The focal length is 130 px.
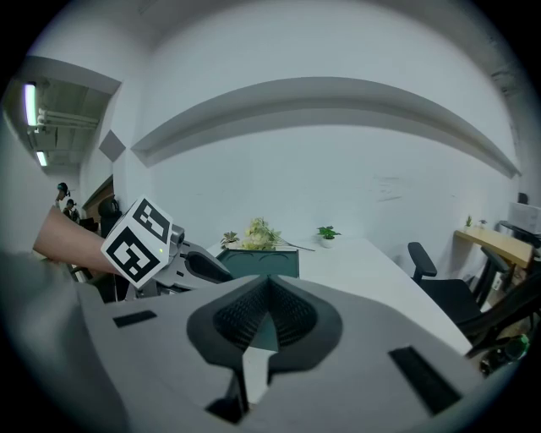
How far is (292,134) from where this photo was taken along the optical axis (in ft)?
1.823

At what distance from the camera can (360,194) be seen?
0.546 m

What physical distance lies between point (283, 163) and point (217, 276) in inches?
21.53

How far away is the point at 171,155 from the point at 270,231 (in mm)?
861

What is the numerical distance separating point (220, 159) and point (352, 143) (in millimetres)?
691

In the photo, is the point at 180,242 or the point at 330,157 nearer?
the point at 180,242

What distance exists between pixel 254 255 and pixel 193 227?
598 mm

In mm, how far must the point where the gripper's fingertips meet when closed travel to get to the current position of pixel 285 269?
212

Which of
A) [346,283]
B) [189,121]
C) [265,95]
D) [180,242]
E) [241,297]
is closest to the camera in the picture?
[241,297]

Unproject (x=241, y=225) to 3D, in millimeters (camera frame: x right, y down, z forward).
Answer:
(-171, 61, 688)

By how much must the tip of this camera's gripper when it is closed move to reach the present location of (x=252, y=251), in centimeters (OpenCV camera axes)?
(-5.9, 6.9, 29.7)

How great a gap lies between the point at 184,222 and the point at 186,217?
4.3 cm

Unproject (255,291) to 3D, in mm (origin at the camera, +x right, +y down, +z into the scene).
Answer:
(-12, 57, 86)

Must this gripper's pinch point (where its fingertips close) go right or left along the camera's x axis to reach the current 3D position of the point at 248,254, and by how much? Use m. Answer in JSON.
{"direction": "left", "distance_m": 0.070}

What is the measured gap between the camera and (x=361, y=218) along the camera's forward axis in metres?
0.564

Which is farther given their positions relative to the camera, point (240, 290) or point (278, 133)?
point (278, 133)

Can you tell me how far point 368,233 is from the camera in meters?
0.568

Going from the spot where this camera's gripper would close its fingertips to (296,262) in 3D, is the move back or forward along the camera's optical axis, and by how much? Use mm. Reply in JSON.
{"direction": "forward", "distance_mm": 211}

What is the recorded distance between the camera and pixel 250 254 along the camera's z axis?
1.273 feet

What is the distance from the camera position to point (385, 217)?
538mm

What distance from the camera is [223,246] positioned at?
620mm

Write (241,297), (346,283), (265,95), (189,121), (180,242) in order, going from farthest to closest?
1. (189,121)
2. (265,95)
3. (346,283)
4. (180,242)
5. (241,297)

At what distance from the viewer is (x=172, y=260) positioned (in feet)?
0.452

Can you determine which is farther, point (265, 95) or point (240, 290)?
point (265, 95)

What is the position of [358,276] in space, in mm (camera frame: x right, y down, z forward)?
(261, 187, 320)

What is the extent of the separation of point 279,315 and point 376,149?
766 millimetres

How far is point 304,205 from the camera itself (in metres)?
0.606
